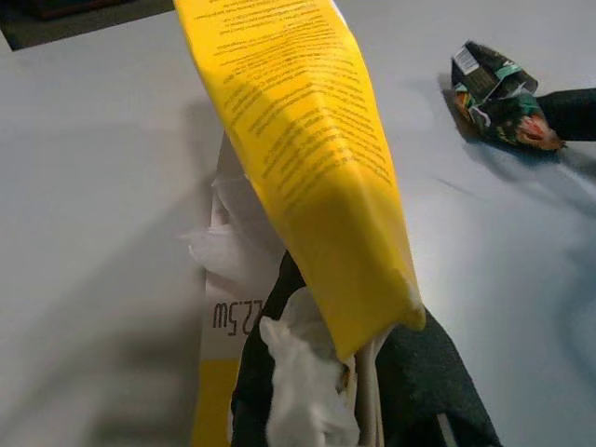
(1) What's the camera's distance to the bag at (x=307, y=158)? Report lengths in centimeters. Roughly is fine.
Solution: around 7 centimeters
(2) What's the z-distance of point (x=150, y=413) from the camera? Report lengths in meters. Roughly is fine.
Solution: around 0.12 meters
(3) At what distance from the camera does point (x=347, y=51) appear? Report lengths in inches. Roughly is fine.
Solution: around 4 inches
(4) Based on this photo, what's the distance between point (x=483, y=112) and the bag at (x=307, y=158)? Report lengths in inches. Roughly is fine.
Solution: around 9 inches
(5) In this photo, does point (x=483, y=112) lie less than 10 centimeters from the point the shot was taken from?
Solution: no
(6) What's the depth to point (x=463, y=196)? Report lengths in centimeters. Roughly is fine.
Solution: around 21 centimeters
